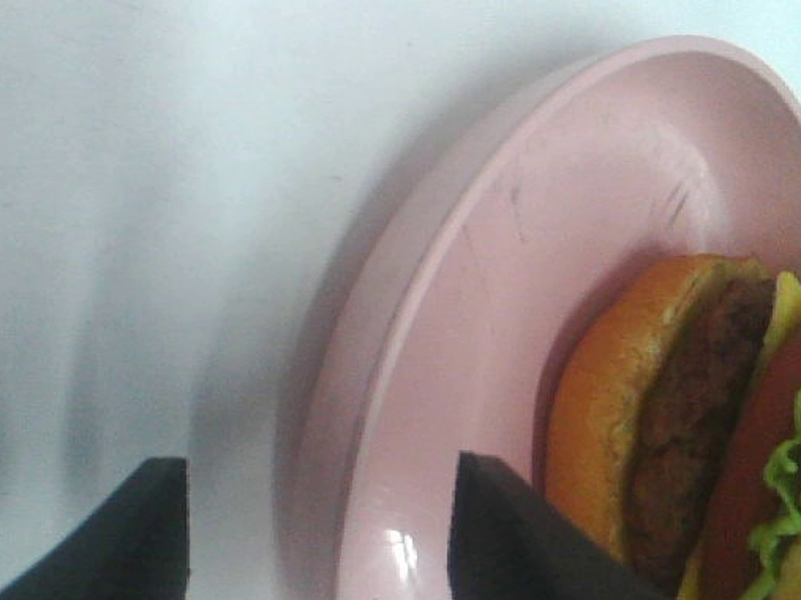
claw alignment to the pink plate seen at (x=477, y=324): 4.0 cm to the right, then 0.1 cm up
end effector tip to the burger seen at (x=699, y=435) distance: 10.1 cm
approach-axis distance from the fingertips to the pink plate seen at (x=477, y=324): 7.4 cm
